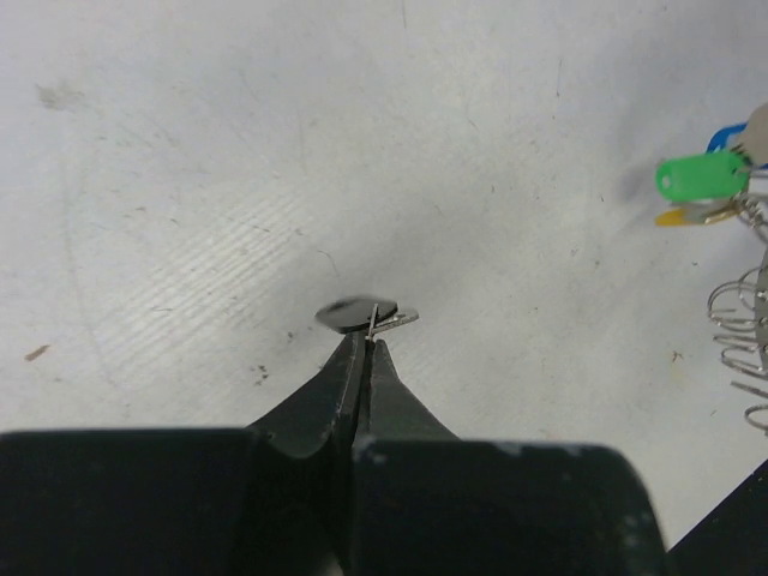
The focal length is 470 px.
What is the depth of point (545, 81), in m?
0.278
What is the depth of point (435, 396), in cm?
27.7
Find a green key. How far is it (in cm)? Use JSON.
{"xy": [702, 177], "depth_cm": 23.8}
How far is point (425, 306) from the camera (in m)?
0.273
